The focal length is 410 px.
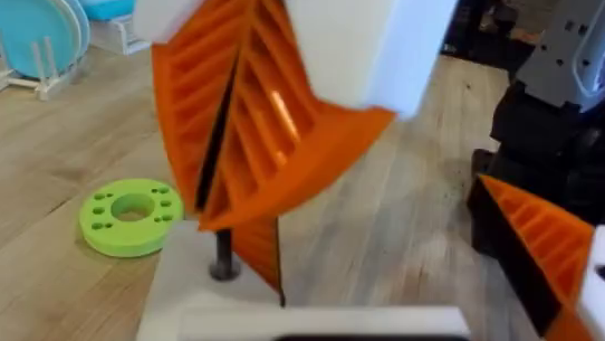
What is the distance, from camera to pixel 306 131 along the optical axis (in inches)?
4.46

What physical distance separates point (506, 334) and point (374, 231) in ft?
0.461

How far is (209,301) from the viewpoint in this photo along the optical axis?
3.99 inches

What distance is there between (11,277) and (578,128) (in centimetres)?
50.7

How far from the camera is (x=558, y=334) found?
151mm

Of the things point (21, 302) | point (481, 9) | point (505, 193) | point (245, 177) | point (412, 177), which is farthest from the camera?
point (481, 9)

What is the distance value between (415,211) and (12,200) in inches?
16.23

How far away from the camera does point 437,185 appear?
0.507 m

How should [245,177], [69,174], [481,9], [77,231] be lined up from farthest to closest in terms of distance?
[481,9], [69,174], [77,231], [245,177]

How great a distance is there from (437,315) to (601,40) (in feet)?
1.201

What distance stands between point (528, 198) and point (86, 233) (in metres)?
0.323

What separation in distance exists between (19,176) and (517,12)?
1.934 metres

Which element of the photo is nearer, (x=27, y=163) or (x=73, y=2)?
(x=27, y=163)

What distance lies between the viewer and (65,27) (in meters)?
0.525

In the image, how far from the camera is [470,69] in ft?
2.801

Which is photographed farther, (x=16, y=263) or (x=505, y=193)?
(x=16, y=263)

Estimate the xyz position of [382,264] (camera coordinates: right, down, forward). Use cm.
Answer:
(7.5, 8.8, 38.8)

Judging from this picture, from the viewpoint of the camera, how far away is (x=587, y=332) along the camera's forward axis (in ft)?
0.446

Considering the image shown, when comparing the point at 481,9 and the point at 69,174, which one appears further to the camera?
the point at 481,9

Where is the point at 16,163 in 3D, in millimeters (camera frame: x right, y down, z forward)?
(-305, -7, 418)

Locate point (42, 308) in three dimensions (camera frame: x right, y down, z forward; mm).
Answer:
(-195, 103, 297)

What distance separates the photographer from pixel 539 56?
1.273 feet

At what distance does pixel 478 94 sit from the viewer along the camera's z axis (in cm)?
75.4
